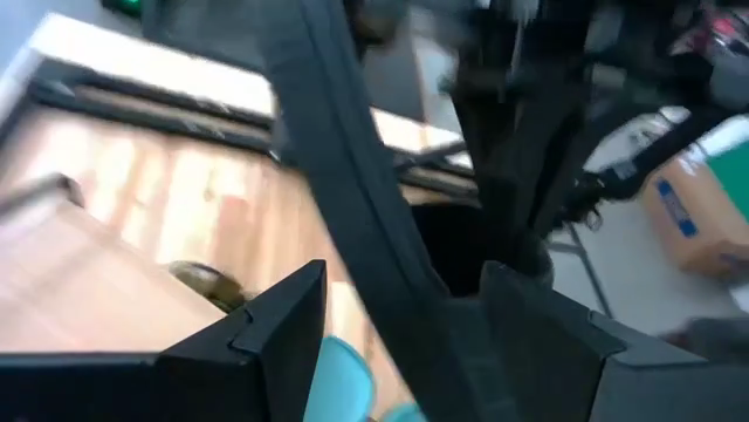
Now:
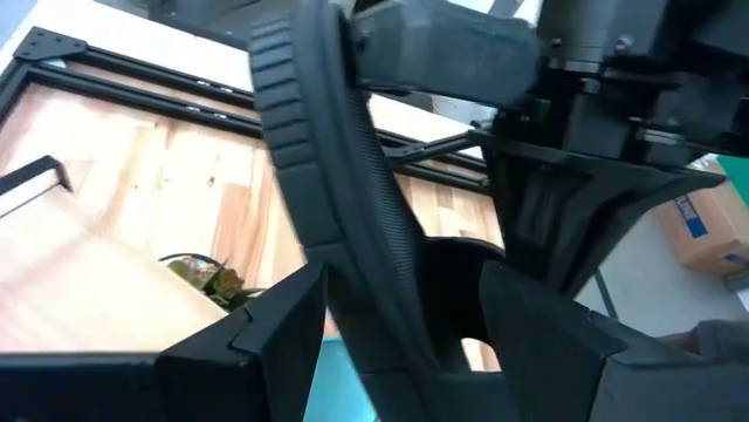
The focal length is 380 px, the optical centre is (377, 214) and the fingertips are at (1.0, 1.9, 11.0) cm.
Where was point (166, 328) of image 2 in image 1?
[169, 330]
